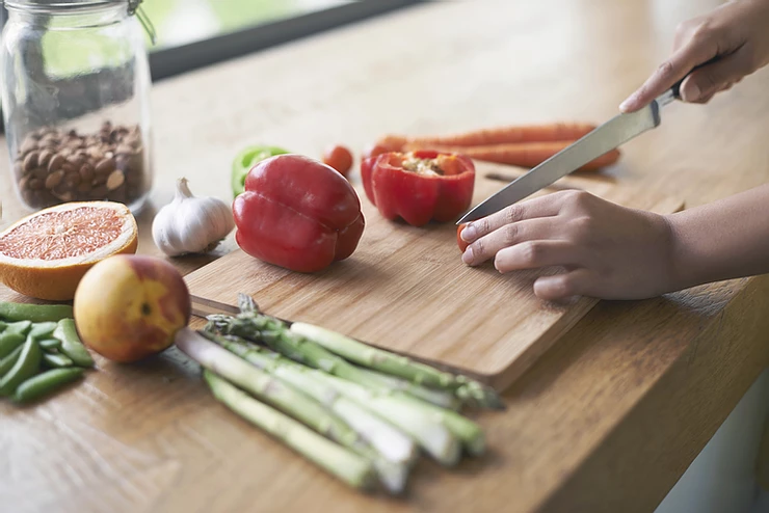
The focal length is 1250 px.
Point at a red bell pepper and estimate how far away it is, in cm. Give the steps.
Position in the image: (297, 214)
Opposite edges: (236, 197), (362, 232)
Span in the image = sqrt((362 - 236)**2 + (232 - 197)**2) = 131 px
True span ~ 9.0 cm
Depth = focal length * true span / span in the image = 1250 * 9.0 / 131 = 85.9 cm
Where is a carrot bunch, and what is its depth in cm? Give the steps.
Position in the image: (505, 143)
Opposite edges: (376, 143), (617, 150)
Span in the image = sqrt((617 - 376)**2 + (150 - 143)**2) = 241 px
True span ~ 21.7 cm
Depth = focal length * true span / span in the image = 1250 * 21.7 / 241 = 112.6 cm
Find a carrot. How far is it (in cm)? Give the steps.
Position in the image: (518, 154)
Opposite edges: (403, 147), (617, 158)
Span in the image = sqrt((617 - 403)**2 + (158 - 147)**2) = 214 px
True span ~ 18.9 cm
Depth = focal length * true span / span in the image = 1250 * 18.9 / 214 = 110.4 cm
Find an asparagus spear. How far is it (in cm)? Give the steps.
Position in the image: (386, 360)
Opposite edges: (238, 304), (502, 404)
Span in the image = sqrt((502 - 238)**2 + (404 - 304)**2) = 282 px
True span ~ 16.8 cm
Depth = focal length * true span / span in the image = 1250 * 16.8 / 282 = 74.5 cm
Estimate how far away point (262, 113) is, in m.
1.254
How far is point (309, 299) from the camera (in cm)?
83.3
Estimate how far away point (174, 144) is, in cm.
116.7
